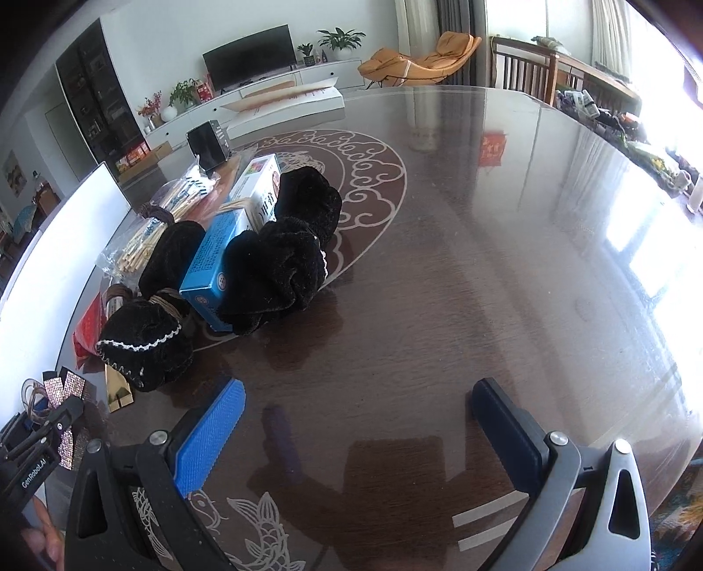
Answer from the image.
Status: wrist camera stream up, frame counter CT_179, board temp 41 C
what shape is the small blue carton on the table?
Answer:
It's a long rectangular box.
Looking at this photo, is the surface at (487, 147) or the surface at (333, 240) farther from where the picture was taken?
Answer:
The surface at (487, 147).
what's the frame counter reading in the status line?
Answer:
CT_179
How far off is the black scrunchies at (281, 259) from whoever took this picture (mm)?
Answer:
~115 mm.
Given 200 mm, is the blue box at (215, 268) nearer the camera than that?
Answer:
Yes.
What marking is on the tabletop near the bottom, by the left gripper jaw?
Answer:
pale fish line drawings
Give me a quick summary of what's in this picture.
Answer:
A gripper is poised over a shiny brown table holding dark fabric items, a small carton and plastic packets, with a living room behind it.
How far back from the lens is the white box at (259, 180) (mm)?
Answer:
~165 mm.
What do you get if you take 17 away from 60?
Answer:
60 minus 17 is 43.
